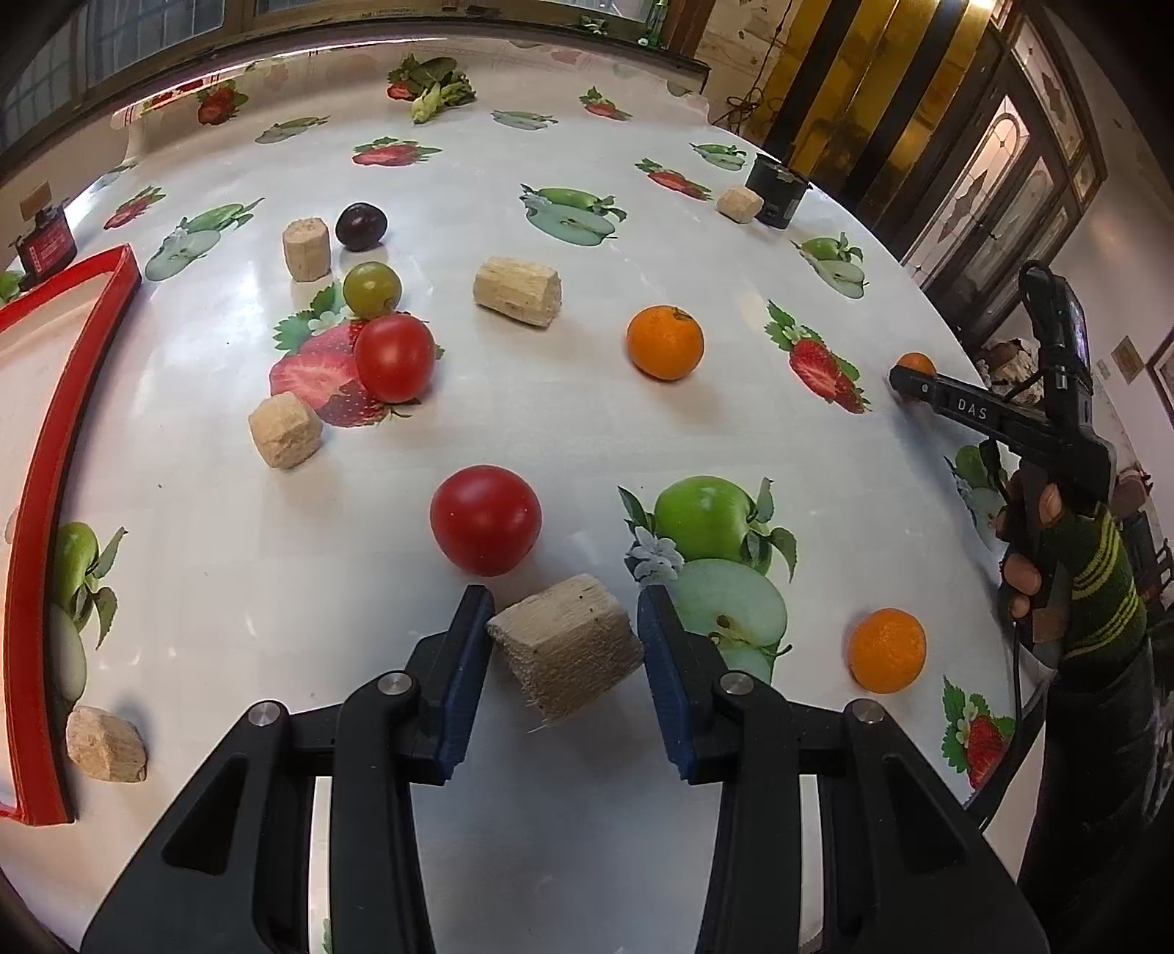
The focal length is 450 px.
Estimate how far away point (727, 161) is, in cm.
45.2
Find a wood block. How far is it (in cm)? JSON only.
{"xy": [569, 652], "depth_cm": 10.2}
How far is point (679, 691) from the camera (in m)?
0.080
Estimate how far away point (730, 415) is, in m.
0.201
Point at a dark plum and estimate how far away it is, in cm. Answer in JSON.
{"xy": [361, 227], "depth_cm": 19.4}
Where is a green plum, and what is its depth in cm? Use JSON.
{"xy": [370, 287], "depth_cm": 16.8}
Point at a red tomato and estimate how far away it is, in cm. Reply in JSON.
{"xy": [484, 520], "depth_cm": 12.0}
